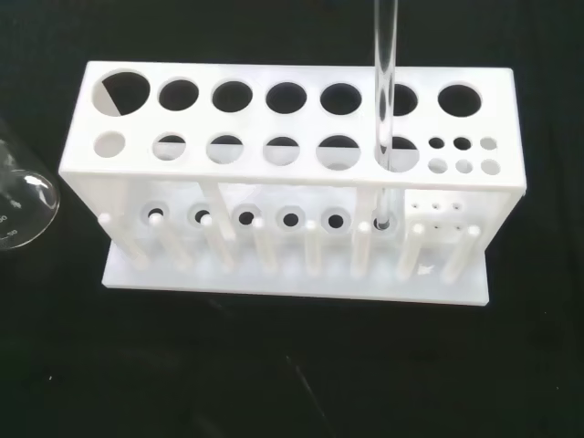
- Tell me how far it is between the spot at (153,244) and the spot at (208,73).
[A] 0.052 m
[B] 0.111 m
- [B] 0.111 m
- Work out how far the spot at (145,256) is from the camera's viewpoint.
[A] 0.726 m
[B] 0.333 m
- [B] 0.333 m
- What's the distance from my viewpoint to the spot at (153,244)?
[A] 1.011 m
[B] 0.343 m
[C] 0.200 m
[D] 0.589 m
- [B] 0.343 m
